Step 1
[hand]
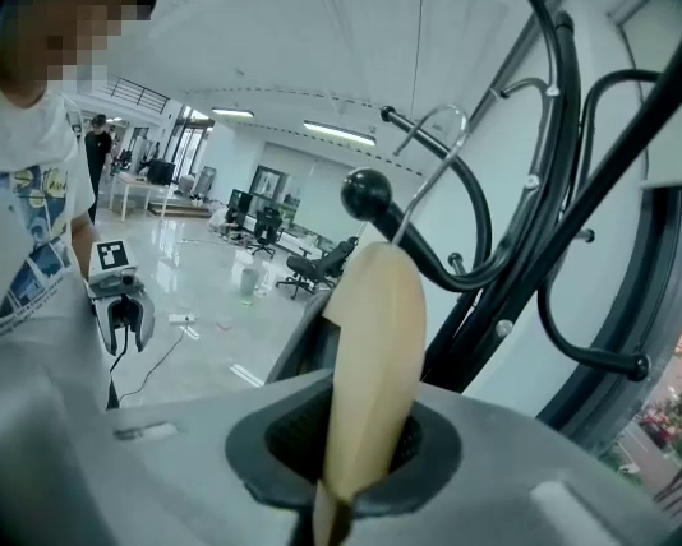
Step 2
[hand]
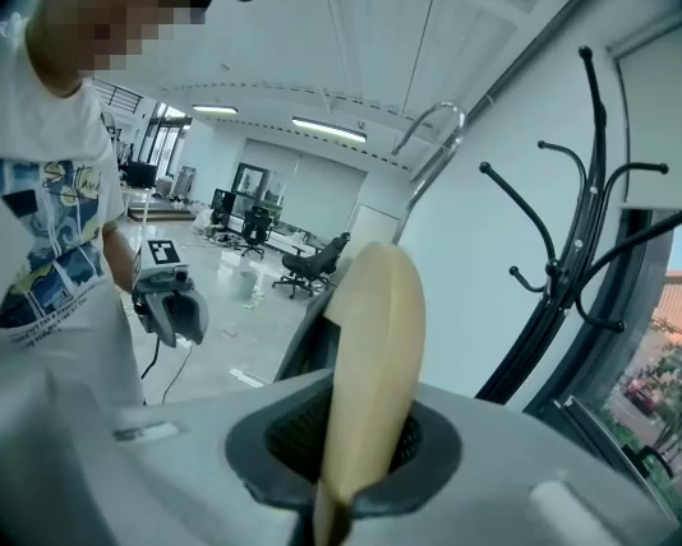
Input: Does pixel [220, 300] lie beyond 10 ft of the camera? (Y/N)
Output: N.
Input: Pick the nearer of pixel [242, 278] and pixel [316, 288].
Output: Pixel [242, 278].
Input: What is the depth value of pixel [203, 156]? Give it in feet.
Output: 14.3 ft.
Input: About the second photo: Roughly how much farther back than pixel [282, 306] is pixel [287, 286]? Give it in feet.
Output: 2.0 ft.
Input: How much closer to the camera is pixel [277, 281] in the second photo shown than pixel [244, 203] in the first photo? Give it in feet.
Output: 4.5 ft.
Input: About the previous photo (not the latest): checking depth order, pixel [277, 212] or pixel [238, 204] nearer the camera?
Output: Pixel [277, 212].
